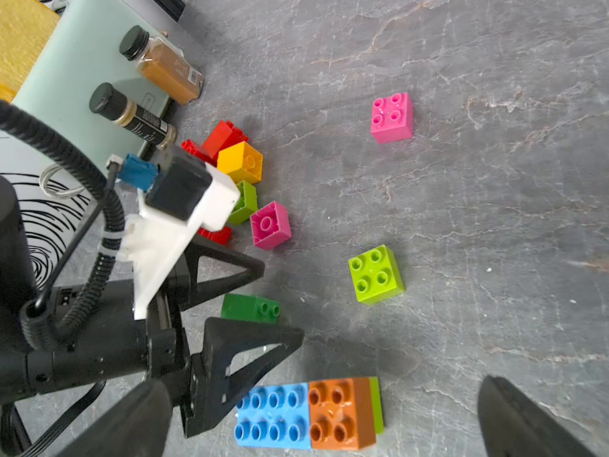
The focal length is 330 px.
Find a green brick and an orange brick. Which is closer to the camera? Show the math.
Green brick: at (377, 279), depth: about 23.9 cm
Orange brick: at (340, 400), depth: about 19.7 cm
Depths: 19.7 < 23.9
Closer to the camera: orange brick
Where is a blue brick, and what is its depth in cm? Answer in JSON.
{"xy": [274, 408], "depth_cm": 21.8}
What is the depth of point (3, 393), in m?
0.172
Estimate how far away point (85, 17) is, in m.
0.422
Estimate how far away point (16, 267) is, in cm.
15.1
